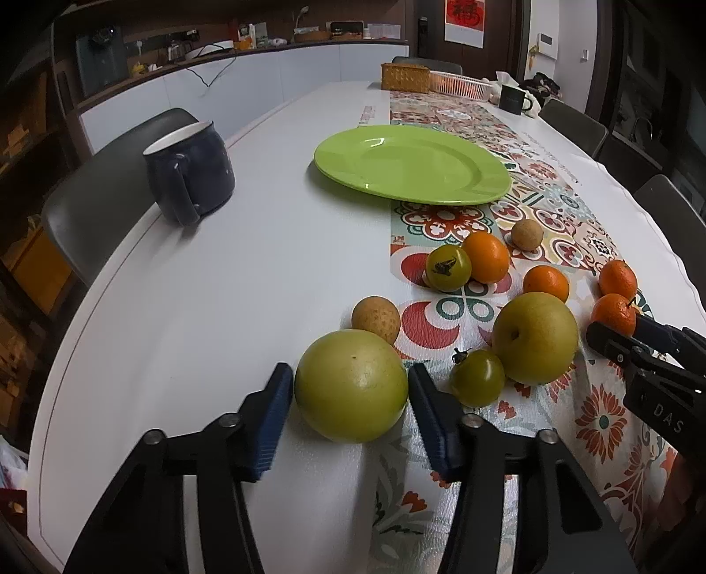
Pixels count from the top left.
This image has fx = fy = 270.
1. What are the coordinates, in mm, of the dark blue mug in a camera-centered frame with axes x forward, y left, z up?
(193, 144, 117)
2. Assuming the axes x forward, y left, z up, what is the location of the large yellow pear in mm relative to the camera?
(102, -84, -17)
